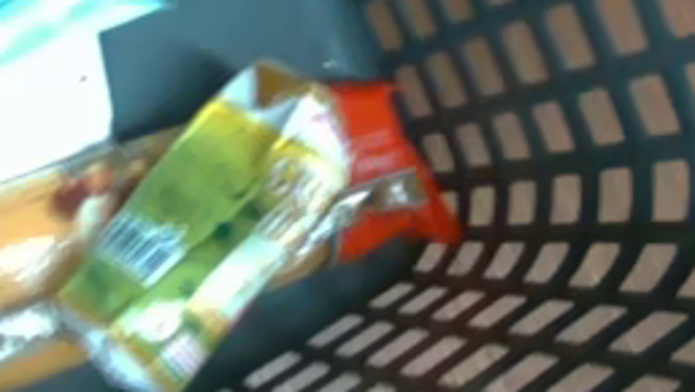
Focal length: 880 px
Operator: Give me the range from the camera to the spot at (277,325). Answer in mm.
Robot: 402 mm
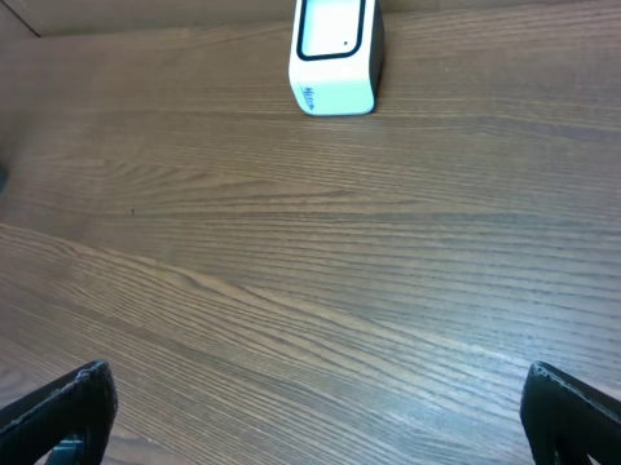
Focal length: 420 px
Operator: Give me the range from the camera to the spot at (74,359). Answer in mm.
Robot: 461 mm
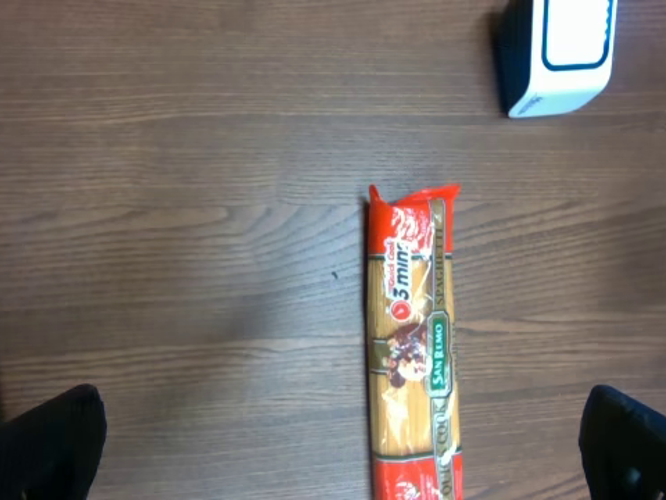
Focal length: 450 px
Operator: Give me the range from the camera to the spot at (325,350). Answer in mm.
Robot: 428 mm
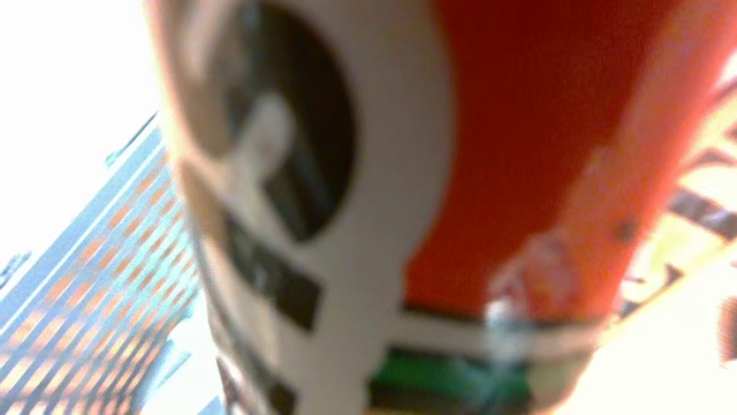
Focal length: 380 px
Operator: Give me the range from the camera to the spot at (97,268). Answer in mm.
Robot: 328 mm
